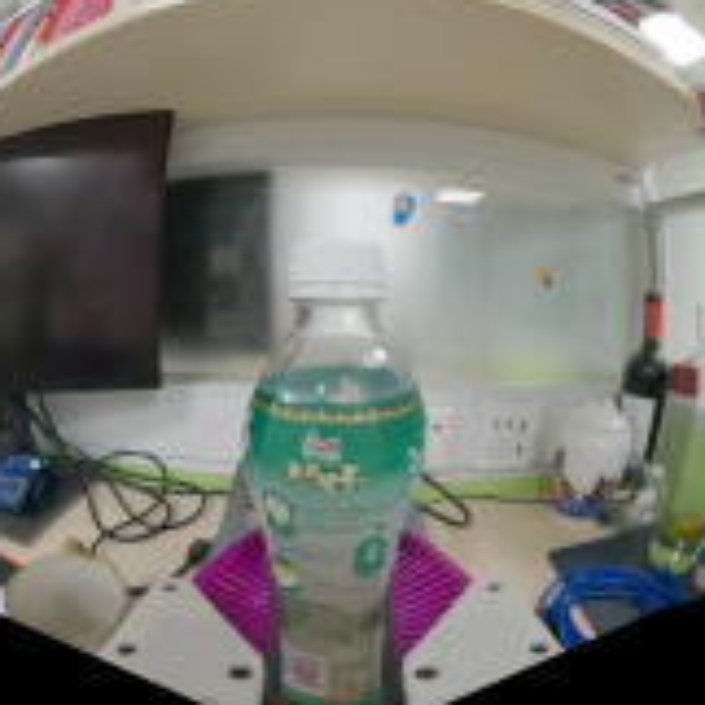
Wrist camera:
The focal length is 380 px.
[request] I'd like the distance from the camera to pixel x=308, y=124. Report lengths in cm.
[reply] 39.5 centimeters
[request] Check whether the distance from the camera to pixel x=457, y=321 is below 28 centimeters. Yes or no?
[reply] no
[request] Based on this photo, what's the distance between pixel x=461, y=63 and pixel x=2, y=440? Report lengths in cm.
[reply] 71.9 centimeters
[request] Between pixel x=308, y=124 and pixel x=2, y=378, what's the distance? Report lengths in cm.
[reply] 47.9 centimeters
[request] How far would I have to move to get from pixel x=457, y=321 to pixel x=518, y=159 in a straight line? Report lengths in cm.
[reply] 22.7 centimeters
[request] What distance separates pixel x=461, y=63 from the camera? Report lengths in cm.
[reply] 26.3 centimeters
